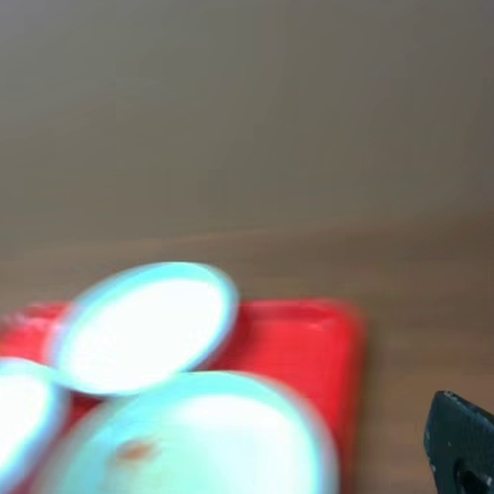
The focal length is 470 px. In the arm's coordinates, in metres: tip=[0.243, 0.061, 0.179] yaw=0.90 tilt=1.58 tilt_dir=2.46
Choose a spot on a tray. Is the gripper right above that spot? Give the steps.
Tray: pixel (322, 345)
Where the gripper would land: below the image
Offset right in the image ~ 0.044 m
Offset up in the image ~ 0.245 m
Image right, in the arm's axes = (cos(yaw), sin(yaw)) = (cos(0.90), sin(0.90)) = (0.622, 0.783)
Image up, in the arm's axes = (-sin(yaw), cos(yaw)) = (-0.783, 0.622)
Move = offset right * image right + offset up * image up = 0.044 * (0.622, 0.783) + 0.245 * (-0.783, 0.622) = (-0.164, 0.187) m
Goal = tip + move = (0.243, 0.061) + (-0.164, 0.187) = (0.079, 0.248) m
Length of the move = sqrt((-0.164)**2 + 0.187**2) = 0.249 m
Lined up (within 0.02 m)? 0.249 >= 0.02, so no
